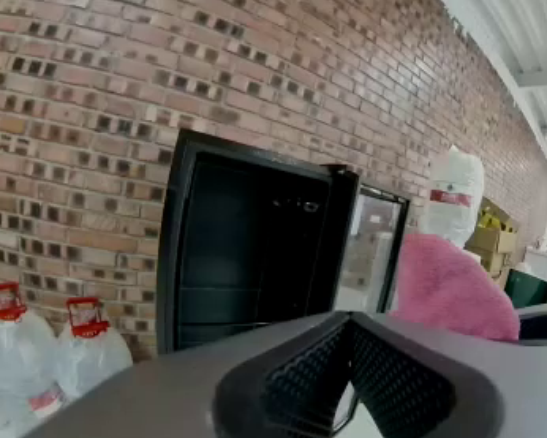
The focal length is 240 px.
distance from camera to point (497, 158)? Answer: around 1526 mm
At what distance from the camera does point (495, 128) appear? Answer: around 1431 mm
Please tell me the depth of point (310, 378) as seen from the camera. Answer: around 83 mm
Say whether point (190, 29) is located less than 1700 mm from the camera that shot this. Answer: yes
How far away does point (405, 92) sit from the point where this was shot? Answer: around 1025 mm
